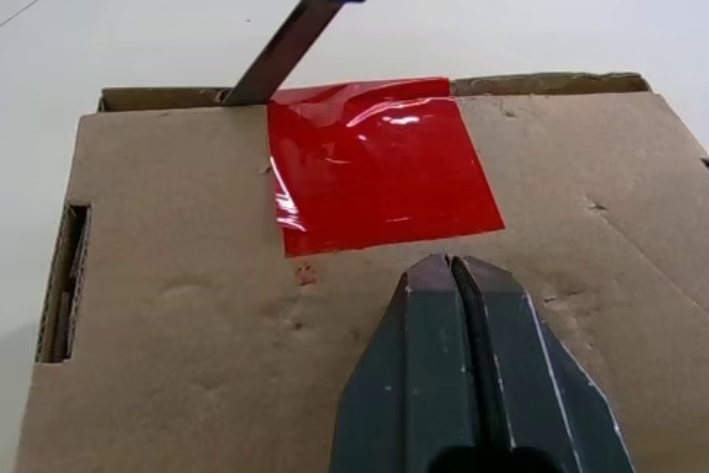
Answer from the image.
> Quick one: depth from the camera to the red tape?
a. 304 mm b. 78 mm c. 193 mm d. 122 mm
d. 122 mm
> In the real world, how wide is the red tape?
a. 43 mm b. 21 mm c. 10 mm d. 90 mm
a. 43 mm
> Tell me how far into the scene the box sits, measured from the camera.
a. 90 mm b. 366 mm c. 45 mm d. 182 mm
a. 90 mm
